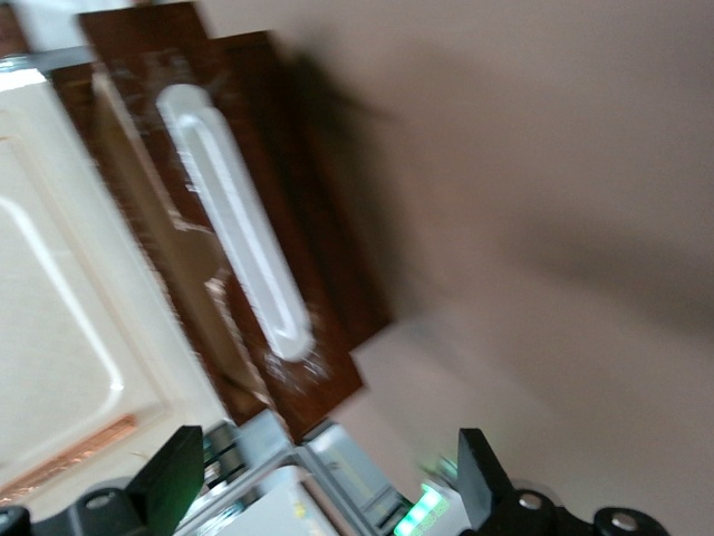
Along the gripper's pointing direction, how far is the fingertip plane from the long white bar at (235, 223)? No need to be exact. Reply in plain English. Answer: For the fingertips to be even with the long white bar at (235, 223), the arm must advance 6 in.
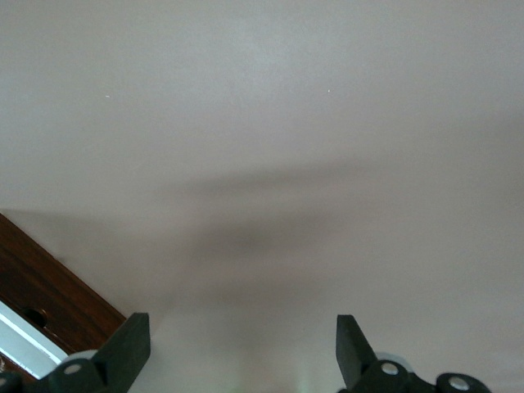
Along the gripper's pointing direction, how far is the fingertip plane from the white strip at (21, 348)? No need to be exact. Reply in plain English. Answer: For the fingertips to be even with the white strip at (21, 348), the arm must advance 9 in.
